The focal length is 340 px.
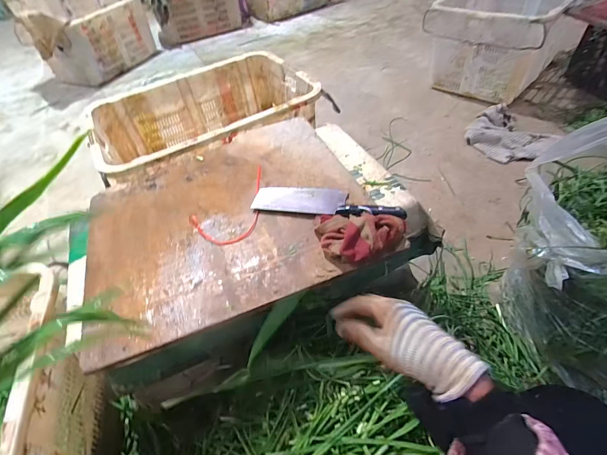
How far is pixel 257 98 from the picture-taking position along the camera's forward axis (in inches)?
56.83

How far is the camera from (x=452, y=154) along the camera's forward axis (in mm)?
1427

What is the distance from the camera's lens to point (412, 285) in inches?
32.73

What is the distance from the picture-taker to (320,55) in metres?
2.35

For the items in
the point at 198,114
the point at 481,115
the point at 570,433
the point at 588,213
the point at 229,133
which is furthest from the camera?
the point at 481,115

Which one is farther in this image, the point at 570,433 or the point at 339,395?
the point at 339,395

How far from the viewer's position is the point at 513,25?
140.2cm

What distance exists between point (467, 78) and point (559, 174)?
111.4cm

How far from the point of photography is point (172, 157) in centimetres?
90.5

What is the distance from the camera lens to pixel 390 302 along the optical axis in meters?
0.36

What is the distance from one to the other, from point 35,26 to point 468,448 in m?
2.63

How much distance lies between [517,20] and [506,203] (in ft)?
2.69

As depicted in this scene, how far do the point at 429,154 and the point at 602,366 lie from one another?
0.99 meters

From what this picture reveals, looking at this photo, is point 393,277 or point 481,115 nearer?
point 393,277

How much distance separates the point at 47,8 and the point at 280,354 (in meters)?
2.46

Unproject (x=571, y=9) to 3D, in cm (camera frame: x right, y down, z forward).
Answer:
(118.3, -96.1, 149.5)

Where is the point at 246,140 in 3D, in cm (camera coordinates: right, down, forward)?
(-14.1, -21.6, 84.3)

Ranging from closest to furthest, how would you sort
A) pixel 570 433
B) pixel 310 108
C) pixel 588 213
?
pixel 570 433
pixel 588 213
pixel 310 108

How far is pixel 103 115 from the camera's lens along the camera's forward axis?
3.880 feet

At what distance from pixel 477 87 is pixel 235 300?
1748 mm

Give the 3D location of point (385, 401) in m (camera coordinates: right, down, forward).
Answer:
(0.135, 0.288, 0.562)

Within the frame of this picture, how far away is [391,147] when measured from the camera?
1.47 m

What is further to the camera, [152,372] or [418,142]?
[418,142]
